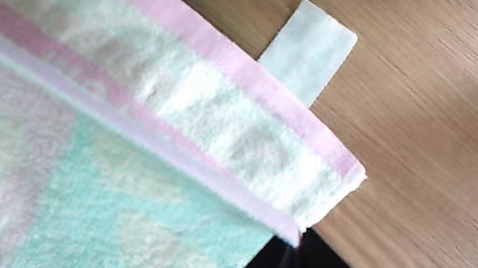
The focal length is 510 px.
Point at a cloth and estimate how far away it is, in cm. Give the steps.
Position in the image: (312, 45)
Edges: (283, 84), (332, 18)
Apparent size = sqrt((332 - 283)^2 + (84 - 18)^2) = 82 px
Real size: about 3.6 cm
Depth = focal length * real size / apparent size = 510 * 3.6 / 82 = 22.4 cm
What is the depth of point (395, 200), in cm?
21.5
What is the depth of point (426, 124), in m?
0.221
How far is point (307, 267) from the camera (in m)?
0.108
